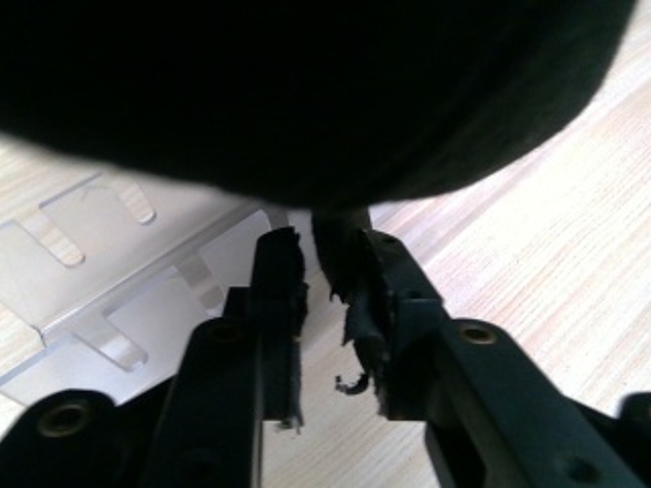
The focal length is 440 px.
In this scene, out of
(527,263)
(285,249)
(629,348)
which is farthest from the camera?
(527,263)

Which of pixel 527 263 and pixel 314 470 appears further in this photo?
pixel 527 263

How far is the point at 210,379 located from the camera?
6.0cm

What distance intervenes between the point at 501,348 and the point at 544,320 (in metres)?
0.163

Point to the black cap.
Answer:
(265, 92)

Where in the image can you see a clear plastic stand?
(92, 275)

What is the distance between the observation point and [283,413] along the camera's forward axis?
0.078 meters

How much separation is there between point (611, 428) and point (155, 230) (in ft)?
0.665

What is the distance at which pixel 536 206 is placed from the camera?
10.03 inches

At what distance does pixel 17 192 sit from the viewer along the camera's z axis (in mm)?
271

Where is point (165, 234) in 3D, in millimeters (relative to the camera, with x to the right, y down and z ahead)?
(-84, -5, 225)

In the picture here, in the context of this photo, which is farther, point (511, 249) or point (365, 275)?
point (511, 249)

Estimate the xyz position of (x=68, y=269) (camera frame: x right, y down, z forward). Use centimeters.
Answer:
(-12.0, 1.2, 19.5)

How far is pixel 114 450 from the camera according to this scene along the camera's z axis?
0.176 ft

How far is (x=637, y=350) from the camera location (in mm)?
205

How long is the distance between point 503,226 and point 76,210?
0.213 m

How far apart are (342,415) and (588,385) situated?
10.5 cm

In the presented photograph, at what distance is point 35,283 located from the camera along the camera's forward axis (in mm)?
187

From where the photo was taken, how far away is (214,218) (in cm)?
24.3
